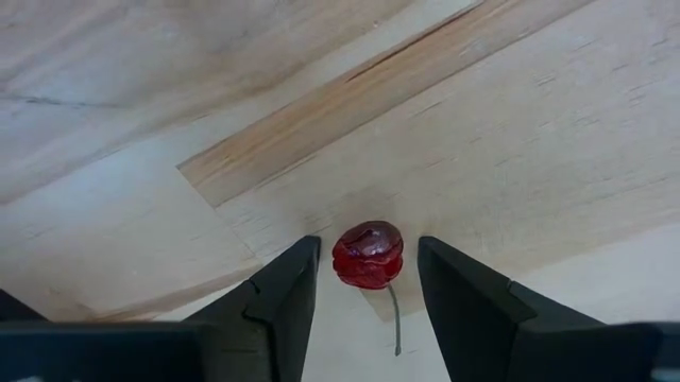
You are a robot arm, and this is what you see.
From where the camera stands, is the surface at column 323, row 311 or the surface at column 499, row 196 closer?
the surface at column 499, row 196
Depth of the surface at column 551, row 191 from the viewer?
9.6 centimetres
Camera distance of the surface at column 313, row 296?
9.6 centimetres
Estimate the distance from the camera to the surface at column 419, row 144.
8.9 centimetres
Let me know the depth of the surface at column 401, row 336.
12.9 centimetres
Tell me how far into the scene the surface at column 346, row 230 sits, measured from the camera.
10.3 centimetres
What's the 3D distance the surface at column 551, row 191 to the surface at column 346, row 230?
5.9 centimetres
